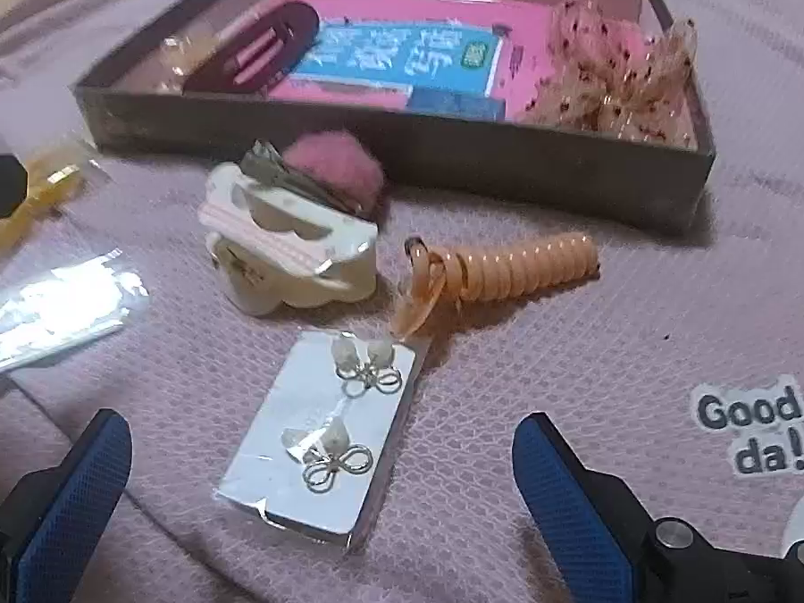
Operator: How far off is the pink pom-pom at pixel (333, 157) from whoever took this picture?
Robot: About 7.9 in
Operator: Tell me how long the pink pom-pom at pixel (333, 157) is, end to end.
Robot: About 1.5 in
